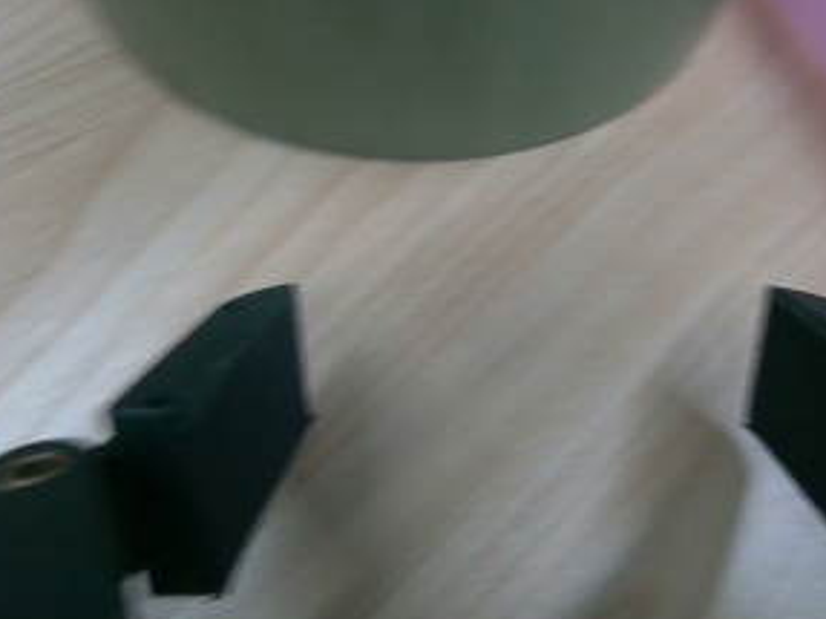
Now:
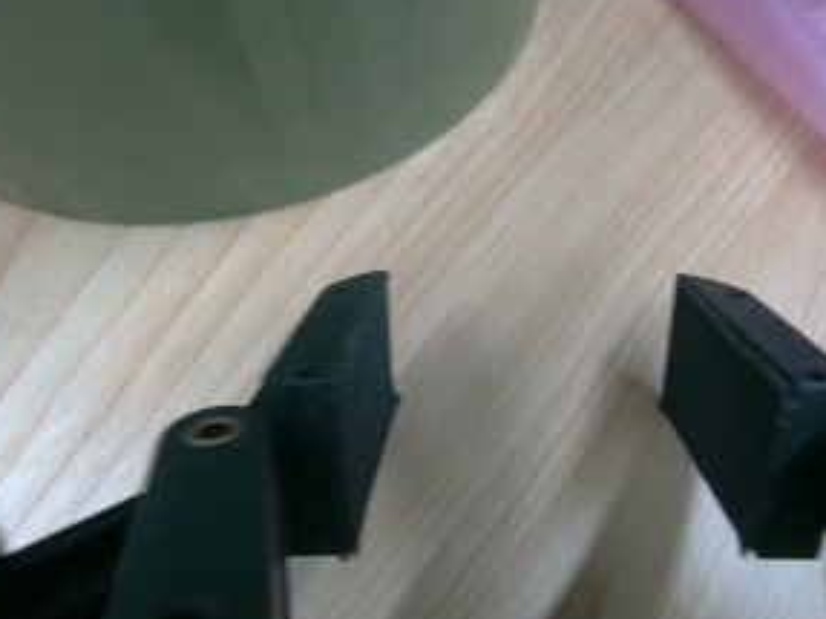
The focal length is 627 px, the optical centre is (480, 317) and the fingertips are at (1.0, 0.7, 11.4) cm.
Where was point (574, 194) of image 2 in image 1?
[663, 207]
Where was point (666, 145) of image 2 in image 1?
[763, 172]
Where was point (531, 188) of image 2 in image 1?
[620, 196]
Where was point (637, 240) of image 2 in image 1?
[723, 263]
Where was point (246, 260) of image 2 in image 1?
[331, 219]
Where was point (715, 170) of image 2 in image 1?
[811, 206]
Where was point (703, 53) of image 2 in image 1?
[802, 99]
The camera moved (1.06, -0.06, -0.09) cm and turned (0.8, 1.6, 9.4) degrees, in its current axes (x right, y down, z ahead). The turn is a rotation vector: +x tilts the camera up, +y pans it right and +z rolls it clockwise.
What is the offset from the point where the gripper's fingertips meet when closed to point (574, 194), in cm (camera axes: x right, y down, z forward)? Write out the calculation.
Match in image 1: (663, 207)
Lens distortion: small
With the camera's turn undone = (663, 207) rotated by (-0.8, -1.6, -9.4) degrees = (624, 190)
Disparity in x = 624 - 574 = 50 px
Pixels from centre = 624 - 480 = 144 px
Depth = (focal length * move right - pixels from centre * move ahead) / disparity = (627 * 1.06 - 144 * (-0.09)) / 50 = (664.62 - (-12.96)) / 50 = 677.58 / 50 = 13.6 cm
Right of the camera = (x - centre x) * depth / focal length = (574 - 480) * 13.6 / 627 = 2.0 cm
Down from the camera = (y - centre y) * depth / focal length = (194 - 317) * 13.6 / 627 = -2.7 cm
Offset = (right, down, depth) - fingertips = (2.0, -2.7, 13.6) - (1.0, 0.7, 11.4) = (1.0, -3.4, 2.2) cm
If I closed now, would that point be between the fingertips? no
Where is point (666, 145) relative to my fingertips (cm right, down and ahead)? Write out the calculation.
Match in image 1: (763, 172)
Lens distortion: small
With the camera's turn undone = (763, 172) rotated by (-0.8, -1.6, -9.4) degrees = (715, 141)
Disparity in x = 715 - 666 = 49 px
Pixels from centre = 715 - 480 = 235 px
Depth = (focal length * move right - pixels from centre * move ahead) / disparity = (627 * 1.06 - 235 * (-0.09)) / 49 = (664.62 - (-21.15)) / 49 = 685.77 / 49 = 14.0 cm
Right of the camera = (x - centre x) * depth / focal length = (666 - 480) * 14.0 / 627 = 4.2 cm
Down from the camera = (y - centre y) * depth / focal length = (145 - 317) * 14.0 / 627 = -3.8 cm
Offset = (right, down, depth) - fingertips = (4.2, -3.8, 14.0) - (1.0, 0.7, 11.4) = (3.2, -4.5, 2.6) cm
If I closed now, would that point be between the fingertips? no
